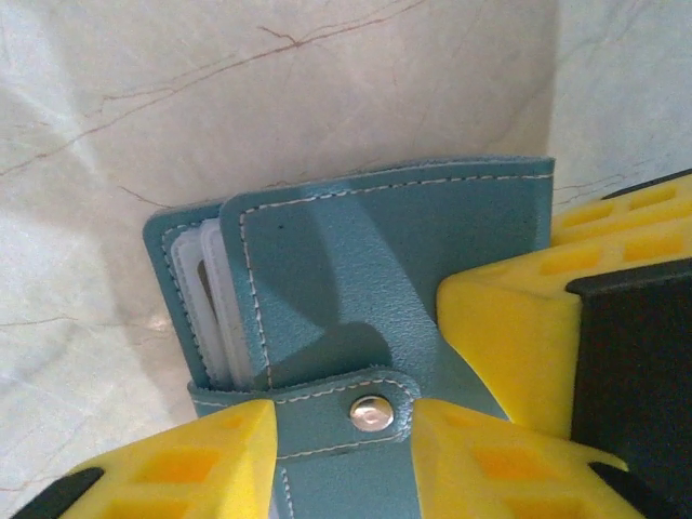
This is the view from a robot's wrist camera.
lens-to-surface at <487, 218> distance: 84 millimetres
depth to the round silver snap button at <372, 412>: 92 millimetres
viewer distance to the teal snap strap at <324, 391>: 91 millimetres
